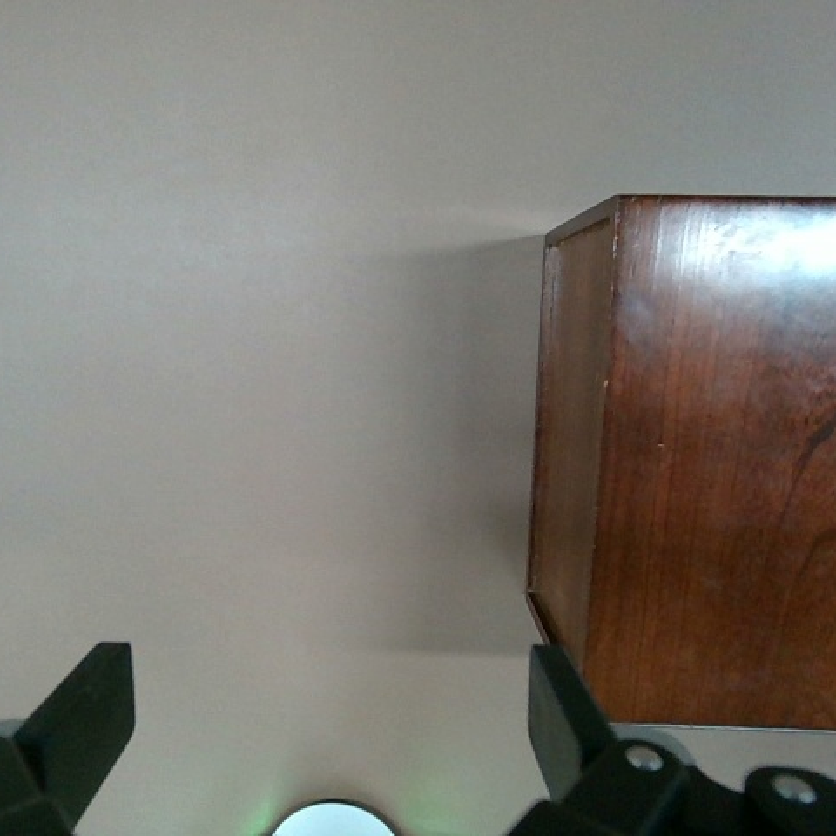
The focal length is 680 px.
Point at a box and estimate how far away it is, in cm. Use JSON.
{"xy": [751, 464], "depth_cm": 42.0}
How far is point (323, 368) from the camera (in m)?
0.635
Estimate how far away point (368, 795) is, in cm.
70.6
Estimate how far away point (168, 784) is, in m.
0.715
